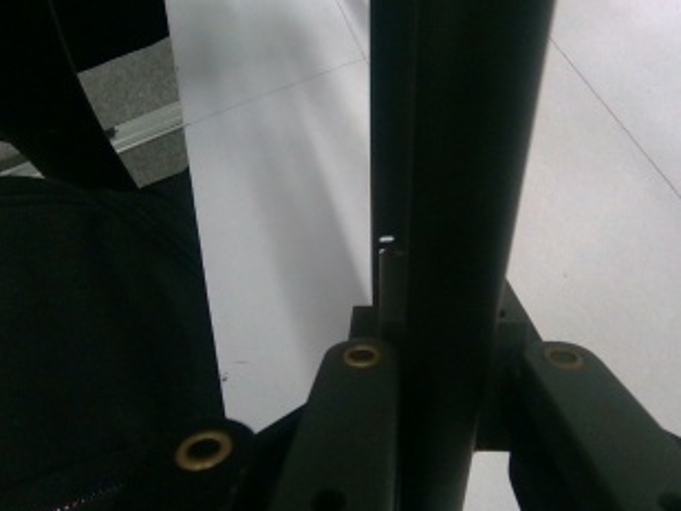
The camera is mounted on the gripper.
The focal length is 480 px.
Behind the spot at (424, 437), at a greater camera distance, sits the spot at (150, 221), by 21.2 centimetres.
The camera depth at the case at (461, 214) is 5.4 centimetres.
The camera's distance to the spot at (243, 221) comes out to 23.4 centimetres.
In the real scene, the spot at (243, 221) and the case at (461, 214) are separated by 19.0 centimetres, point to point.
Between the spot at (492, 283) and the spot at (84, 435), the object deeper in the scene is the spot at (84, 435).
The depth of the spot at (311, 302) is 20.5 centimetres.
The camera is separated from the spot at (18, 241) by 22.3 centimetres.
